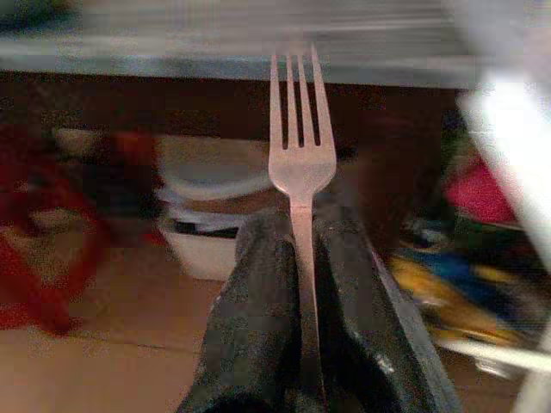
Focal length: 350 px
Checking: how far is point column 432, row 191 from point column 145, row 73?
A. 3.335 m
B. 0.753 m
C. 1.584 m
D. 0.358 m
B
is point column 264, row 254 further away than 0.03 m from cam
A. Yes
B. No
A
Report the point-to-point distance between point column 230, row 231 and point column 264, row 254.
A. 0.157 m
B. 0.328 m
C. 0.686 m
C
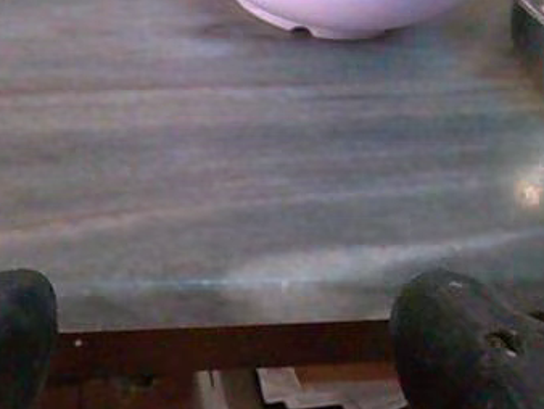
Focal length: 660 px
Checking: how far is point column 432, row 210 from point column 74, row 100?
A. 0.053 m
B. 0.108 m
B
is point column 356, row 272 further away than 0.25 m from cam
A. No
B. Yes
A
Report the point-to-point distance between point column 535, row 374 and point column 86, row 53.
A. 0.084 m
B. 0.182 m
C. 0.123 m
B
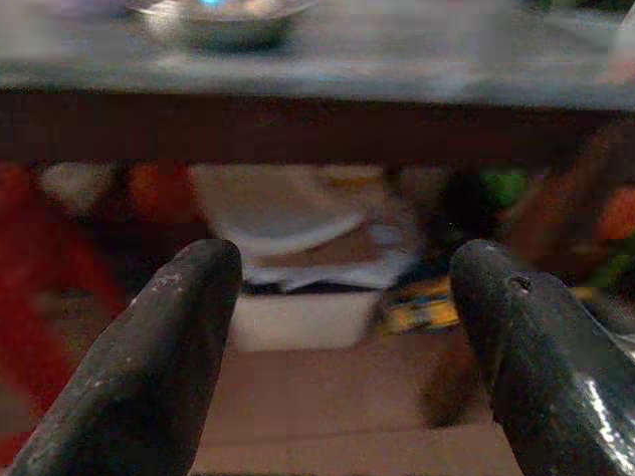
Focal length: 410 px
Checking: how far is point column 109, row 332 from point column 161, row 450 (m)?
0.020 m
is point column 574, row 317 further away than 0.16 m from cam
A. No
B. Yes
A
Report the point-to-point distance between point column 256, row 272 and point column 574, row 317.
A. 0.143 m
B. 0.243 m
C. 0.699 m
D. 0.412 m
C
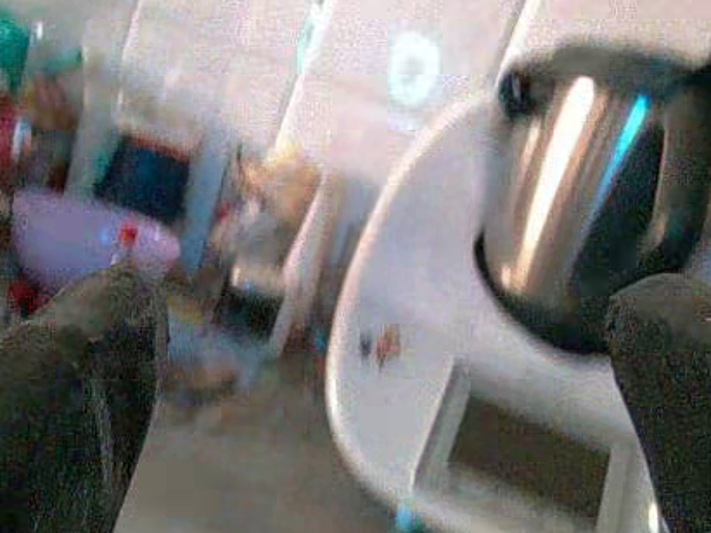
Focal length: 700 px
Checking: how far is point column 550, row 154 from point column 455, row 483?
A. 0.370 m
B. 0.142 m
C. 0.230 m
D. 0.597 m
C
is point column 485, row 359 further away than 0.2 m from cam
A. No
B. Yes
B
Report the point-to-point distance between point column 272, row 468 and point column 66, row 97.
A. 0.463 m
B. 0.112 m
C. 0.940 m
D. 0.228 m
A
